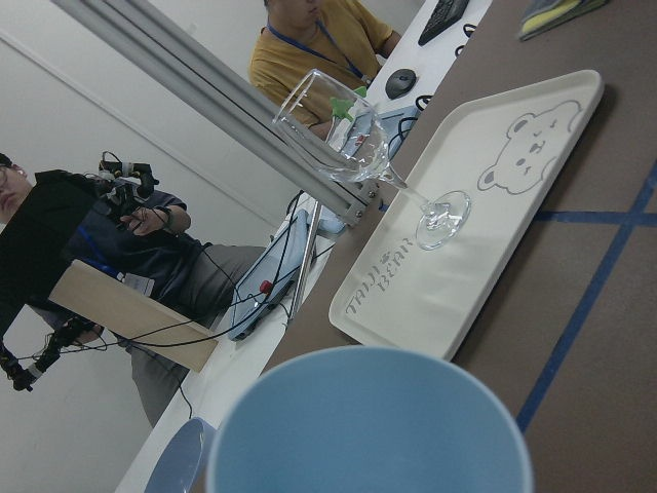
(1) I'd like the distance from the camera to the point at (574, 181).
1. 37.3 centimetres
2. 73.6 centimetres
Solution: 1
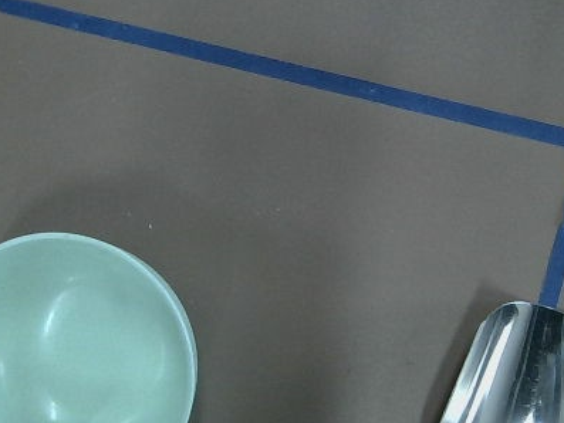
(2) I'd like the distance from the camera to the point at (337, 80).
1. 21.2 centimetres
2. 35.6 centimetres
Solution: 2
